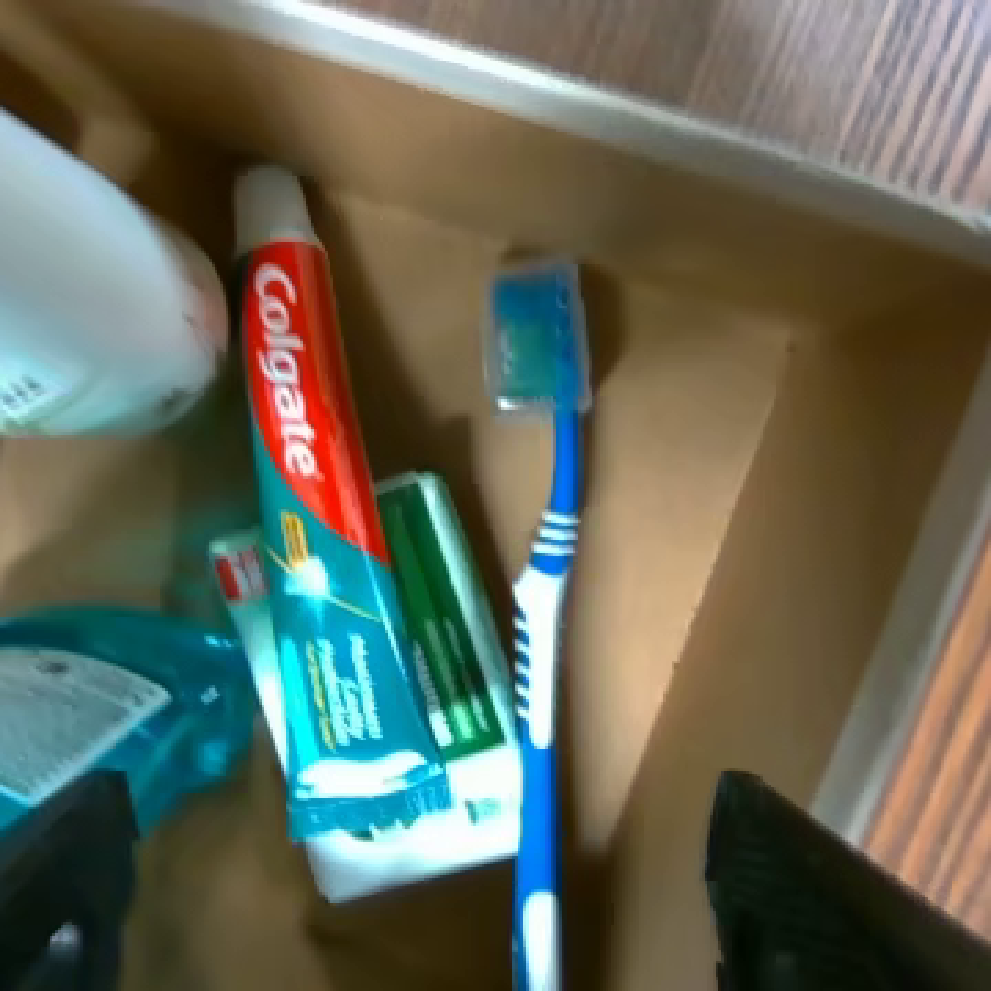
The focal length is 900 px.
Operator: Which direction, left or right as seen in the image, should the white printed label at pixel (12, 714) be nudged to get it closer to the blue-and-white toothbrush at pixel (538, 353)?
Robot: right
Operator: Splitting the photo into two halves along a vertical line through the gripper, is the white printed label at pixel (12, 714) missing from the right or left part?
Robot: right
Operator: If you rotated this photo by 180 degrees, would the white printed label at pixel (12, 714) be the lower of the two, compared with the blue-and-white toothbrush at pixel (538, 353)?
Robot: no
